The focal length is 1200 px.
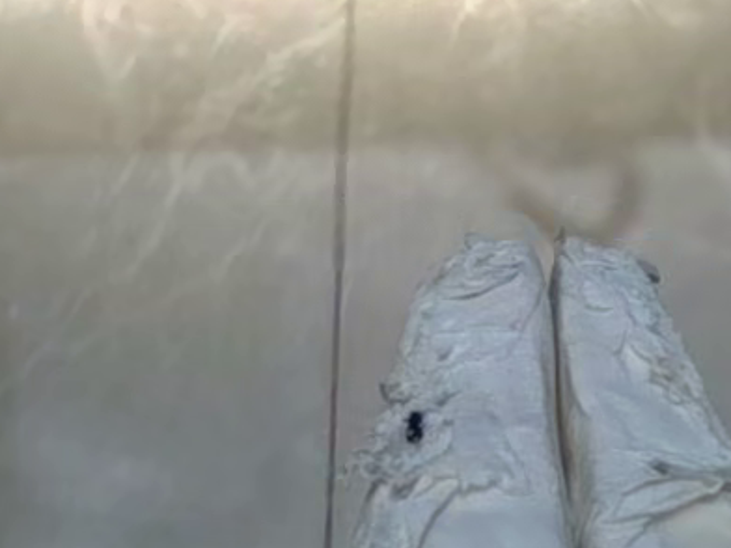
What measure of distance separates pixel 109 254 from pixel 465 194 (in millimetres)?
249

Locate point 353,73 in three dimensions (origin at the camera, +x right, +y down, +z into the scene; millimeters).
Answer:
(-7, -143, 879)

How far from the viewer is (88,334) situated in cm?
82.2

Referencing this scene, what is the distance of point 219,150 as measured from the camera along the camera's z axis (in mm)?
867

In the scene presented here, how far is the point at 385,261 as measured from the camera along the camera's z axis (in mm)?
820

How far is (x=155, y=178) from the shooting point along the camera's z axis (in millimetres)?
863

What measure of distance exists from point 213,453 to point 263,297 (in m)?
0.112

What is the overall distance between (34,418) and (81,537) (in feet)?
0.291

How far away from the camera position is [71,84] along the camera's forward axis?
900 millimetres

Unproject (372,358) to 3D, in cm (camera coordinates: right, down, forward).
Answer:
(0.6, 5.8, 79.9)

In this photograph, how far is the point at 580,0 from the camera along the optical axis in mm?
884

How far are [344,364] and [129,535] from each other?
0.576ft

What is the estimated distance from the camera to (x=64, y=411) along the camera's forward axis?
80.3 centimetres

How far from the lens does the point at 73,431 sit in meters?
0.797

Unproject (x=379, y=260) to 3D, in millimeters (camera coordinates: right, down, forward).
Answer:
(11, -8, 821)

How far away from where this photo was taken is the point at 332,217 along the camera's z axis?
2.747 feet

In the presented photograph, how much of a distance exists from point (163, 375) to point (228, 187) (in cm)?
14.2

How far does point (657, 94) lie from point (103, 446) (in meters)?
0.451
